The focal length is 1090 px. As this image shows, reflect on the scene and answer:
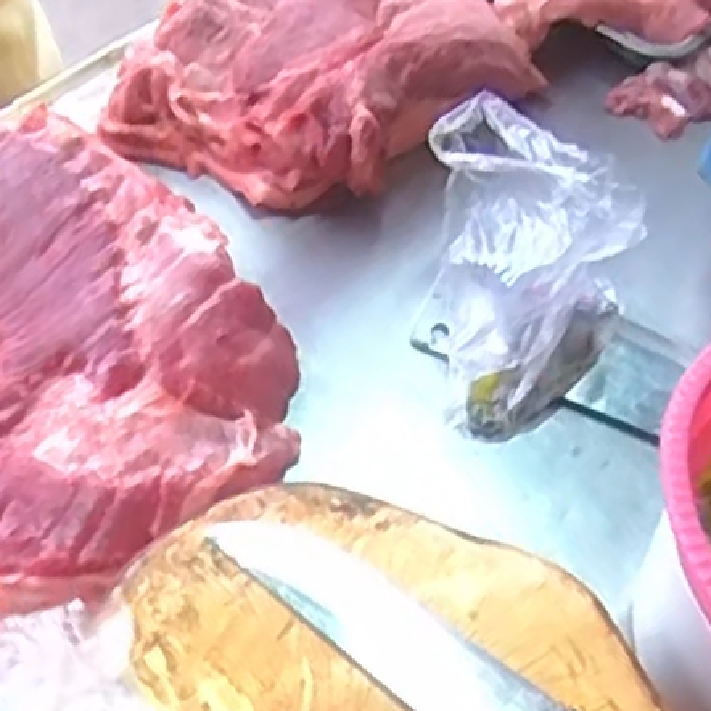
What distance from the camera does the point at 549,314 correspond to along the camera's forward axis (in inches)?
27.93

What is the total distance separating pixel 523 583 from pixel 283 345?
0.814ft

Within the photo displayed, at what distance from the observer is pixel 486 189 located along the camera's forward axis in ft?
2.319

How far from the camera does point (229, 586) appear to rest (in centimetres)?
56.8

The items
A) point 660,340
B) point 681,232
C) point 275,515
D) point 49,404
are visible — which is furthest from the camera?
point 681,232

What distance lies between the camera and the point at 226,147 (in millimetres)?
825

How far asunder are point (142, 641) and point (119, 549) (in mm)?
91

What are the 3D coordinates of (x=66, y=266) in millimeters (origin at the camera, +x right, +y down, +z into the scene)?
(-194, -60, 726)

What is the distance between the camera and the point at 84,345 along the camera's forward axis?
2.285 ft

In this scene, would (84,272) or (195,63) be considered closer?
(84,272)

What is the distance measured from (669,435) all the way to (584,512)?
212 mm

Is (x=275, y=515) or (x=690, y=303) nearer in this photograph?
(x=275, y=515)

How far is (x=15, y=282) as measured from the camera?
2.348 feet

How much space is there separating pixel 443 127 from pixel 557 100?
238 millimetres

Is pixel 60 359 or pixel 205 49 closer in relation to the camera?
pixel 60 359

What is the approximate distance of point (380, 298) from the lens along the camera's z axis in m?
0.799

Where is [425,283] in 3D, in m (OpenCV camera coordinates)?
(0.051, -0.053, 0.808)

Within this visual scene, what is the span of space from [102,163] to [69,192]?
0.113 ft

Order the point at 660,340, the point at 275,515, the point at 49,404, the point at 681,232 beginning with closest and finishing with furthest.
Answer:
the point at 275,515
the point at 49,404
the point at 660,340
the point at 681,232

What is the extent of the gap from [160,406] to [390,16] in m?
0.384

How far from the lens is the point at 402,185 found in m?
0.843

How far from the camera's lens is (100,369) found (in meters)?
0.694

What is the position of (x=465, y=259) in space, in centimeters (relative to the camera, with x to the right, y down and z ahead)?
(7.1, -6.2, 70.9)
